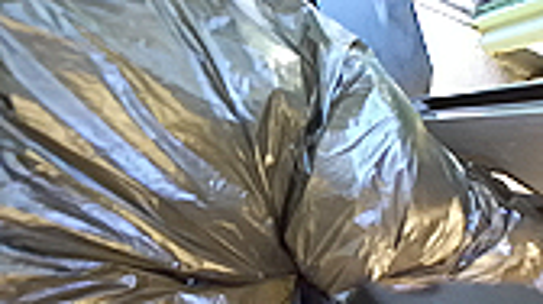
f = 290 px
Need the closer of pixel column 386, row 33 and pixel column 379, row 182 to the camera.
Pixel column 379, row 182.
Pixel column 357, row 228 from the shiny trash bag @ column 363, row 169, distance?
0.02 m.
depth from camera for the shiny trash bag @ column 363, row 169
0.12 m.
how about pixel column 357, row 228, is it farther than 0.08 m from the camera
Yes.
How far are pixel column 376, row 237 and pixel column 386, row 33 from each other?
0.56 m.
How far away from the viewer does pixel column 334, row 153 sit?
0.12 m.
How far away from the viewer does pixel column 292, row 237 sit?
0.12 m.
